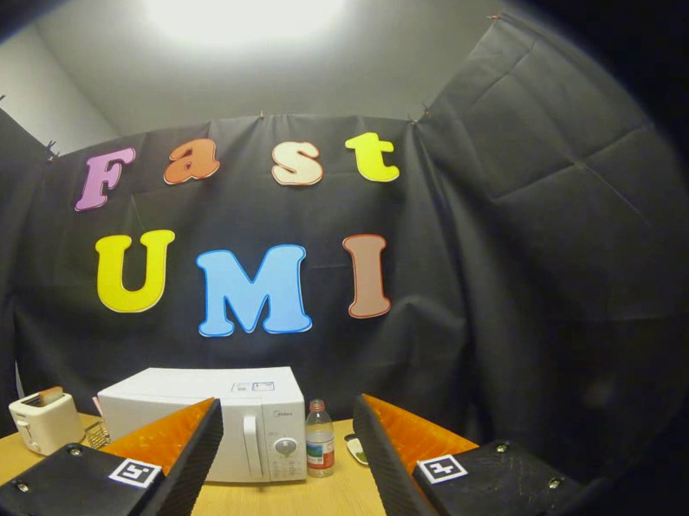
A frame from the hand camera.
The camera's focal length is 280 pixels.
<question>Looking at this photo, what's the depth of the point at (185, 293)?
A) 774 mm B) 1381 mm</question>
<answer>A)</answer>
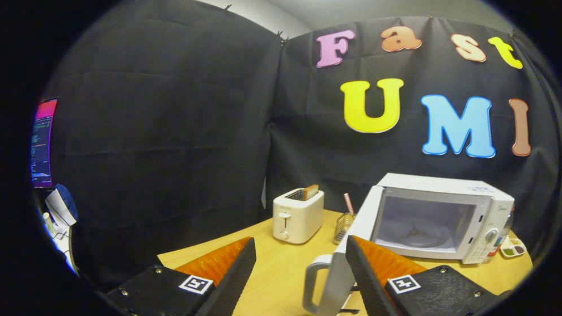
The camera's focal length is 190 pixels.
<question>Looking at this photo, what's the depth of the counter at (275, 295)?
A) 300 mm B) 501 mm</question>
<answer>A)</answer>
